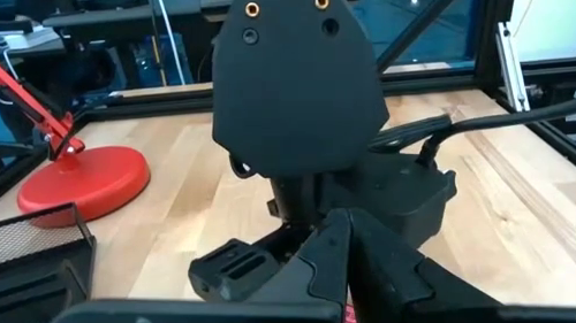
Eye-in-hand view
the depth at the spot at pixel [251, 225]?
It's roughly 38.9 cm from the lens.

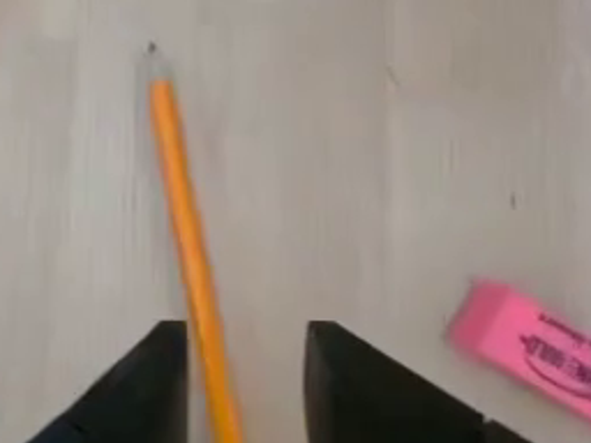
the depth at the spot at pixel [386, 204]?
It's roughly 22.2 cm from the lens.

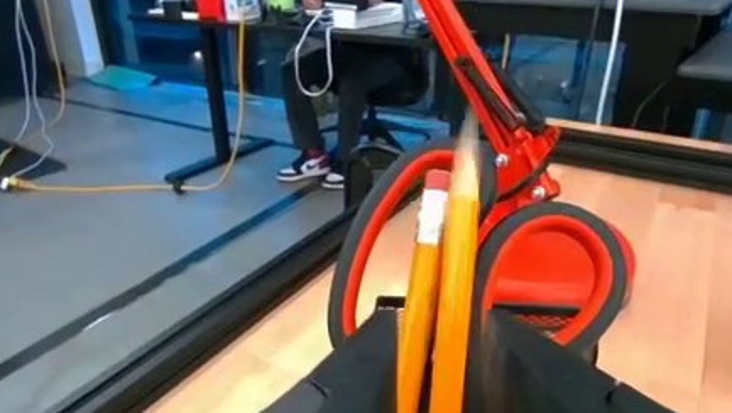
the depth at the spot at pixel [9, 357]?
It's roughly 159.0 cm from the lens.

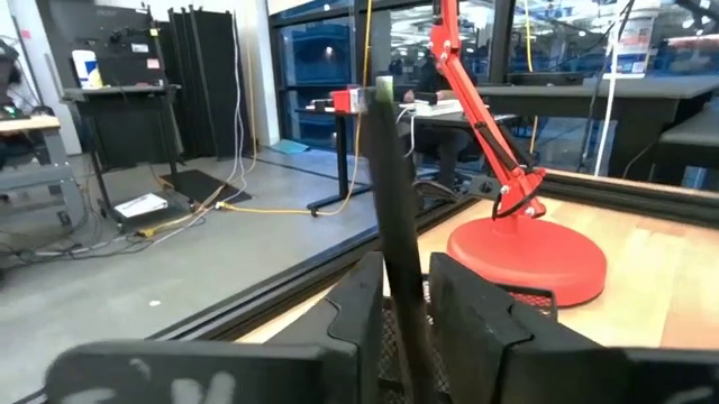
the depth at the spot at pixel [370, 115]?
It's roughly 9.3 cm from the lens.

